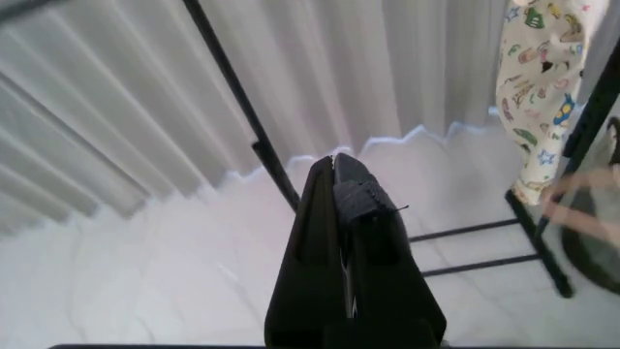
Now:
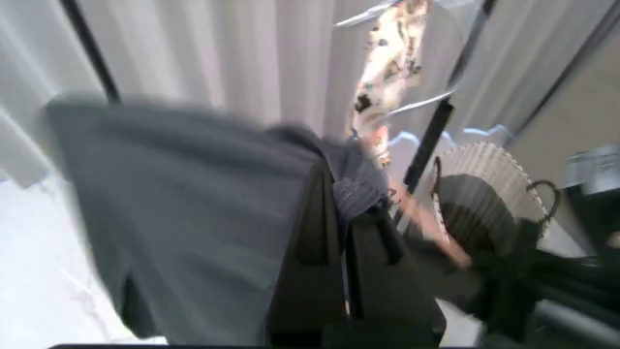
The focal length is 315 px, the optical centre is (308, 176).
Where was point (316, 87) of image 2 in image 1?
[432, 64]
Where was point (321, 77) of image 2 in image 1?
[436, 51]
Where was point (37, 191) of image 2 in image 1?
[194, 199]
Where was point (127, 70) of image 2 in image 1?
[249, 84]
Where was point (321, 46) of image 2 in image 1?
[433, 16]
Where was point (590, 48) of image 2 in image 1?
out of view
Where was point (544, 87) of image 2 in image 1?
out of view
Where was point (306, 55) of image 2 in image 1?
[417, 31]
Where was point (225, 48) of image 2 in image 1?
[332, 44]
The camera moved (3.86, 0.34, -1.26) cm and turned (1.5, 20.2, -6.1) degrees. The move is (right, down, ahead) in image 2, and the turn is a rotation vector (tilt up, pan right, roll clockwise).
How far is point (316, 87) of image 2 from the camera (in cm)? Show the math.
Match in image 1: (432, 64)
Lens distortion: small
Corrected for the turn = (432, 64) rotated by (-1.5, -20.2, 6.1) degrees = (324, 88)
Shift in x = 324 - 316 = 8 px, too small to triangulate
Depth by eye ~ 137.7 cm
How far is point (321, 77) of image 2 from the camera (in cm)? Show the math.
Match in image 1: (436, 51)
Lens distortion: small
Corrected for the turn = (436, 51) rotated by (-1.5, -20.2, 6.1) degrees = (329, 77)
Shift in x = 329 - 321 = 8 px, too small to triangulate
Depth by eye ~ 133.4 cm
